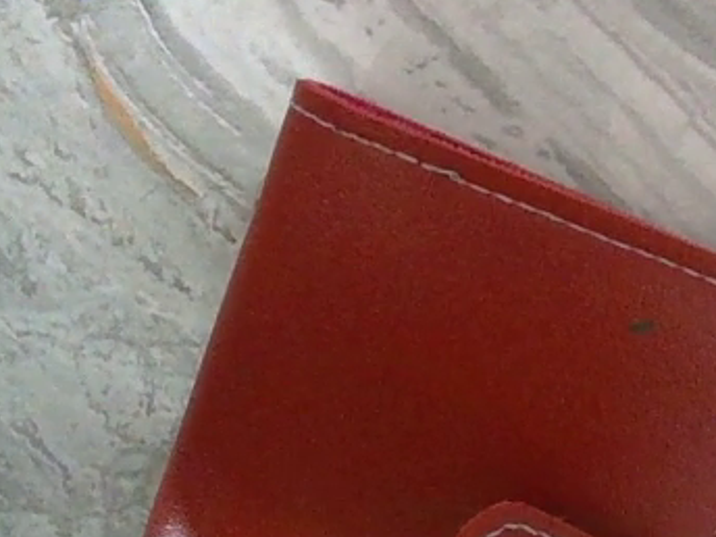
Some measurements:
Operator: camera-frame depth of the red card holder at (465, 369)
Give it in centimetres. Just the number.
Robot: 10
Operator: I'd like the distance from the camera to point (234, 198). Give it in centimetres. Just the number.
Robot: 12
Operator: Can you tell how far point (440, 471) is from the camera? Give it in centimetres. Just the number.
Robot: 11
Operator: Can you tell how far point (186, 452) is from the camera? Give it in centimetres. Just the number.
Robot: 12
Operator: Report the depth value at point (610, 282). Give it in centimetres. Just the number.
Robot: 10
